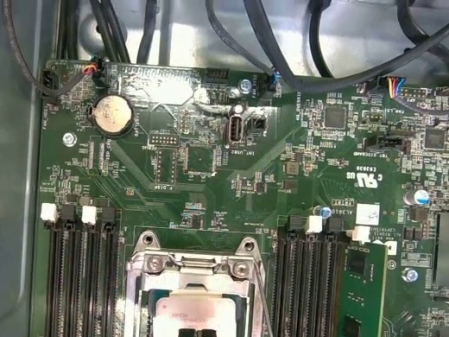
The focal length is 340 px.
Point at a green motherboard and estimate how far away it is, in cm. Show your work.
Location: (233, 176)
Edges: (36, 234), (438, 234)
Span in pixels = 438 − 36 = 402 px
Actual span ≈ 22.4 cm
Depth = focal length × actual span / span in pixels = 340 × 22.4 / 402 = 18.9 cm
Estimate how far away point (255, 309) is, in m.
0.187
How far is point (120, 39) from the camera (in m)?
0.197
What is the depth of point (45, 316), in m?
0.187
